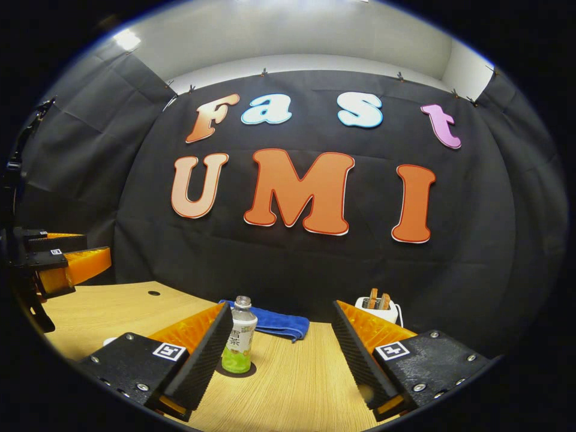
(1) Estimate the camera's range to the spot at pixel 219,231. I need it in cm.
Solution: About 64.5 centimeters from the camera.
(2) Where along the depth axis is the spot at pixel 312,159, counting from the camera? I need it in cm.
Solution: The camera is 62.8 centimeters from the spot at pixel 312,159.
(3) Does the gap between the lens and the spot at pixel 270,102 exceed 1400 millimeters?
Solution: Nope
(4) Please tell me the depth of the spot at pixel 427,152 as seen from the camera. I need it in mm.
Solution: 550 millimeters or so.
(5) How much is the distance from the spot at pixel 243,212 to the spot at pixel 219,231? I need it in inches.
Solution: It's about 4.7 inches.
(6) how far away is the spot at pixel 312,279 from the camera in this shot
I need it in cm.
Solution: Approximately 57.5 centimeters.
